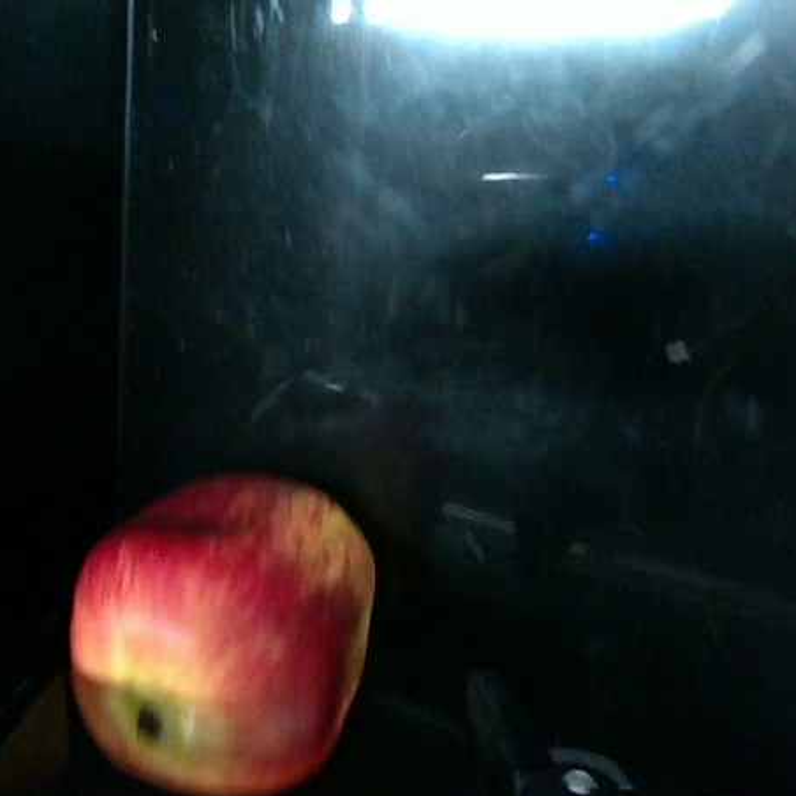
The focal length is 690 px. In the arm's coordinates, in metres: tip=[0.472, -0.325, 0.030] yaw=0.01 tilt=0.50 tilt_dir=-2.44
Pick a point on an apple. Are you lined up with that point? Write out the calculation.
Apple: at (221, 624)
Spot straight below the gripper: (270, 688)
Error right in the picture ≈ -0.001 m
Error up in the picture ≈ 0.033 m
Picture right, in the arm's axes = (cos(yaw), sin(yaw)) = (cos(0.01), sin(0.01)) = (1.000, 0.010)
Picture up, in the arm's axes = (-sin(yaw), cos(yaw)) = (-0.010, 1.000)
Move = error right × picture right + error up × picture up = -0.001 × (1.000, 0.010) + 0.033 × (-0.010, 1.000) = (-0.001, 0.033) m
Goal = tip + move = (0.472, -0.325) + (-0.001, 0.033) = (0.471, -0.292) m
Length of the move = √((-0.001)² + 0.033²) = 0.033 m
Lined up (within 0.02 m)? 0.033 ≥ 0.02, so no
